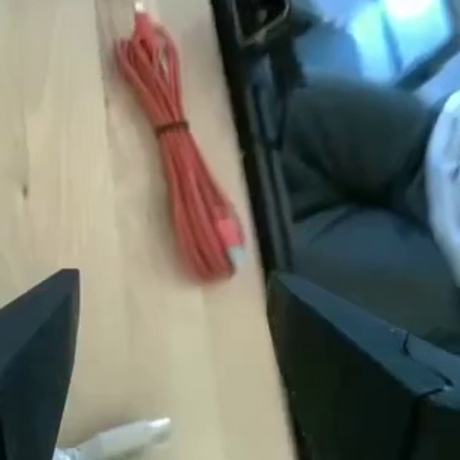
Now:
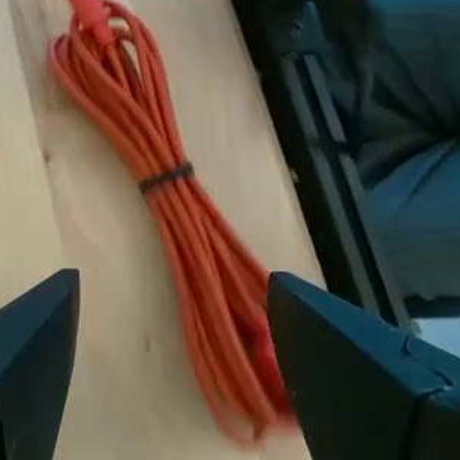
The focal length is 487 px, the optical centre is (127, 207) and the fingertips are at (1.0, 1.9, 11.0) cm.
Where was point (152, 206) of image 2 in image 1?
[162, 142]
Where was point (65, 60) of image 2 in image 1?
[125, 53]
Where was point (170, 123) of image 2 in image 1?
[179, 99]
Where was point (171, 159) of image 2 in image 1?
[177, 116]
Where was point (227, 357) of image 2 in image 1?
[194, 225]
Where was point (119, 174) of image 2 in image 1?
[146, 125]
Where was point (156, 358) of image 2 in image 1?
[155, 229]
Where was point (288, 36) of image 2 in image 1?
[251, 73]
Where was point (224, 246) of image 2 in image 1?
[200, 169]
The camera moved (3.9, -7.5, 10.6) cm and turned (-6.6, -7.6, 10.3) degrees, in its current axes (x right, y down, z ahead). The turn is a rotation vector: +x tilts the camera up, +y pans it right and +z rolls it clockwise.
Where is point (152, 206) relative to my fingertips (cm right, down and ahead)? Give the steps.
Same point in image 1: (162, 142)
Lens distortion: small
With the camera's turn undone = (162, 142) rotated by (6.6, 7.6, -10.3) degrees = (211, 71)
Parallax in y = 71 − 206 = -135 px
Pixels from centre = 71 − 207 = -136 px
Depth = (focal length × move down − pixels from centre × move ahead) / parallax = (487 × (-7.5) − (-136) × 10.6) / (-135) = (-3652.5 − (-1441.6)) / (-135) = -2210.9 / (-135) = 16.4 cm
Right of the camera = (x − centre x) × depth / focal length = (152 − 127) × 16.4 / 487 = 0.8 cm
Down from the camera = (y − centre y) × depth / focal length = (206 − 207) × 16.4 / 487 = 0.0 cm
From the fingertips = (right, down, depth) − fingertips = (0.8, 0.0, 16.4) − (1.0, 1.9, 11.0) = (-0.2, -1.9, 5.4) cm
Between the fingers? no
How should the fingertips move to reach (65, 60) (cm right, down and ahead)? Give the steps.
Same point in image 1: (125, 53)
Lens distortion: small
With the camera's turn undone = (125, 53) rotated by (6.6, 7.6, -10.3) degrees = (157, -15)
Parallax in x = 157 − 65 = 92 px
Pixels from centre = 157 − 127 = 30 px
Depth = (focal length × move right − pixels from centre × move ahead) / parallax = (487 × 3.9 − 30 × 10.6) / 92 = (1899.3 − 318) / 92 = 1581.3 / 92 = 17.2 cm
Right of the camera = (x − centre x) × depth / focal length = (65 − 127) × 17.2 / 487 = -2.2 cm
Down from the camera = (y − centre y) × depth / focal length = (60 − 207) × 17.2 / 487 = -5.2 cm
From the fingertips = (right, down, depth) − fingertips = (-2.2, -5.2, 17.2) − (1.0, 1.9, 11.0) = (-3.2, -7.1, 6.2) cm
Between the fingers? no
